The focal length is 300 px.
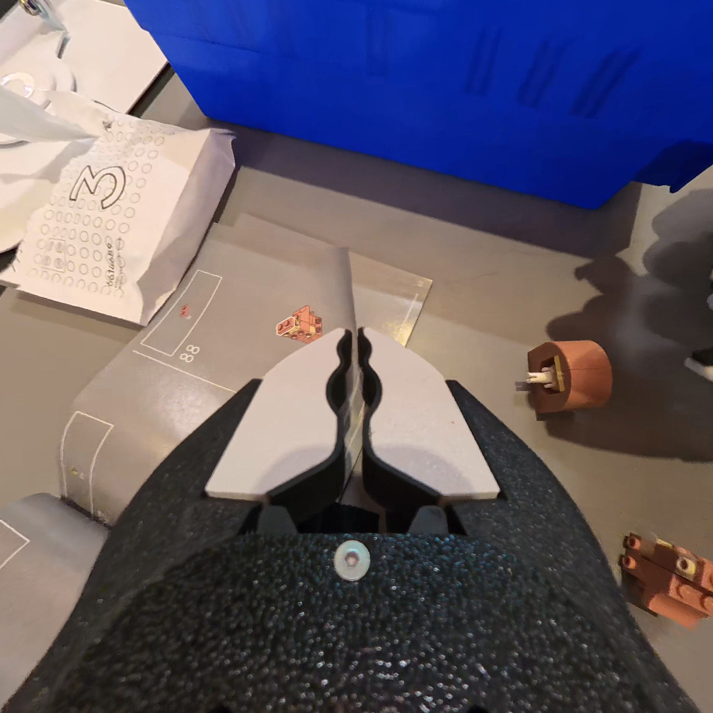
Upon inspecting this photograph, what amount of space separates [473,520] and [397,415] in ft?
0.10

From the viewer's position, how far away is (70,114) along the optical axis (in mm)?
194

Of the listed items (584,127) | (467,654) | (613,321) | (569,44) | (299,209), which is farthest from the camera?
(299,209)

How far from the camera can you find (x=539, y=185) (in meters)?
0.17

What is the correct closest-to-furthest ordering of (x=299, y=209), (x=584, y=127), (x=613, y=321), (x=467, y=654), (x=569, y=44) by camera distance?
1. (x=467, y=654)
2. (x=569, y=44)
3. (x=584, y=127)
4. (x=613, y=321)
5. (x=299, y=209)

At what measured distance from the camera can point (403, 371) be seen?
0.10 metres

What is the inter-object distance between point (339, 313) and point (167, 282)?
0.10 meters

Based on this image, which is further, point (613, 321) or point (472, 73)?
point (613, 321)

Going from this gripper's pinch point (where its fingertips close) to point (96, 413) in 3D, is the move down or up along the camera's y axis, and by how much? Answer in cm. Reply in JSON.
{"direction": "down", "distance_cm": 4.2}

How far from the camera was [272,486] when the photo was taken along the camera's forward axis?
64 mm

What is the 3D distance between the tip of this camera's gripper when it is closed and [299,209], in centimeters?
10.1

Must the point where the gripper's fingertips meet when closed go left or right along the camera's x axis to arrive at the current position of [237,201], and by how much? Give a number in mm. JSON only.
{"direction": "left", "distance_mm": 77}

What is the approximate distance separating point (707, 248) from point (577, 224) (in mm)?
67

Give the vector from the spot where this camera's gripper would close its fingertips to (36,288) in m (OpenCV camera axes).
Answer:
(-0.184, -0.028, 0.030)

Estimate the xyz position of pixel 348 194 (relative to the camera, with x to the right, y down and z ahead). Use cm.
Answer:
(-0.5, -10.3, 18.9)

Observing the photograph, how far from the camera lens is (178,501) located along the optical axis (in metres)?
0.06

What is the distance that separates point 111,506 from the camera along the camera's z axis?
0.15 metres

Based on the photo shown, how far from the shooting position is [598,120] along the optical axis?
0.416ft

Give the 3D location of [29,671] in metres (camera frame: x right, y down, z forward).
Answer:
(-0.113, 0.109, 0.104)

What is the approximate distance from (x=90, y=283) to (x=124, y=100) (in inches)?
6.07

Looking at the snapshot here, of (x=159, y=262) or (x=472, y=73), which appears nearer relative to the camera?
(x=472, y=73)

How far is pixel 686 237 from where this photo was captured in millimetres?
165

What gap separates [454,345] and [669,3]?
13.0 cm

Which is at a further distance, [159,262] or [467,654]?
[159,262]

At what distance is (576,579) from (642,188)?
22.4 centimetres

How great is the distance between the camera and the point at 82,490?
0.503 ft

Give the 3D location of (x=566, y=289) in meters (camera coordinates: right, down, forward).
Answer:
(0.115, -0.036, 0.164)
